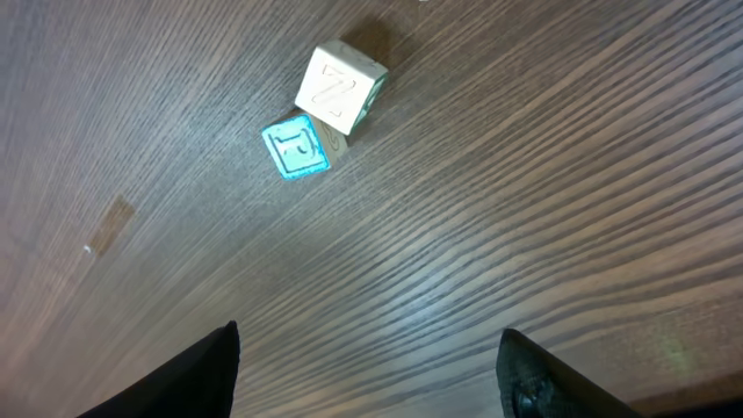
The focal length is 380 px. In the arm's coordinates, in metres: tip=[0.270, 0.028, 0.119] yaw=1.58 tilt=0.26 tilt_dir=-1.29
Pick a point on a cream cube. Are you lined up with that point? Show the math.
Cream cube: pixel (344, 80)
Where the gripper would land: (428, 161)
Error right in the image ≈ -0.038 m
Error up in the image ≈ 0.046 m
Image right, in the arm's axes = (cos(yaw), sin(yaw)) = (cos(1.58), sin(1.58)) = (-0.009, 1.000)
Image up, in the arm's axes = (-sin(yaw), cos(yaw)) = (-1.000, -0.009)
Move = error right * image right + error up * image up = -0.038 * (-0.009, 1.000) + 0.046 * (-1.000, -0.009) = (-0.046, -0.038) m
Goal = tip + move = (0.270, 0.028) + (-0.046, -0.038) = (0.224, -0.010) m
Distance to move = sqrt((-0.046)^2 + (-0.038)^2) = 0.060 m
Lined up (within 0.02 m)? 0.060 >= 0.02, so no
